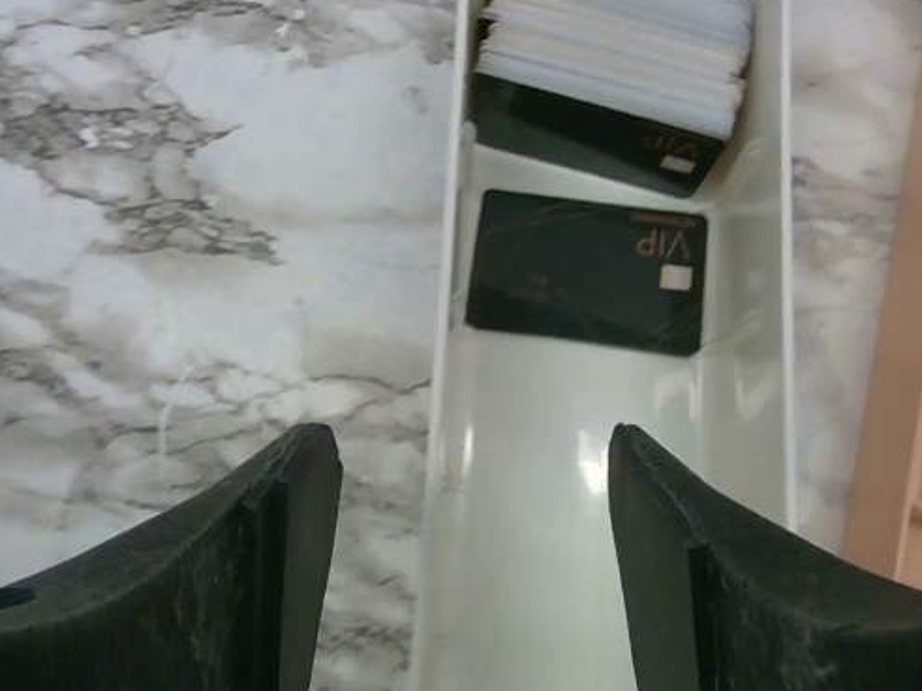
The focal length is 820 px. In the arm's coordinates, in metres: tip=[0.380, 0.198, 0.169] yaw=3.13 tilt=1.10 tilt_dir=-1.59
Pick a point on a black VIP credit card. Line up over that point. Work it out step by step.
Black VIP credit card: pixel (584, 267)
Where the gripper would land: (482, 481)
Gap right in the picture ≈ 0.038 m
Gap up in the picture ≈ 0.078 m
Picture right, in the arm's axes = (cos(yaw), sin(yaw)) = (cos(3.13), sin(3.13)) = (-1.000, 0.012)
Picture up, in the arm's axes = (-sin(yaw), cos(yaw)) = (-0.012, -1.000)
Move = gap right · picture right + gap up · picture up = 0.038 · (-1.000, 0.012) + 0.078 · (-0.012, -1.000) = (-0.039, -0.078) m
Target = tip + move = (0.380, 0.198) + (-0.039, -0.078) = (0.341, 0.120) m
Length of the move = √((-0.039)² + (-0.078)²) = 0.087 m
Lined up to begin with (within 0.02 m)? 0.087 ≥ 0.02, so no
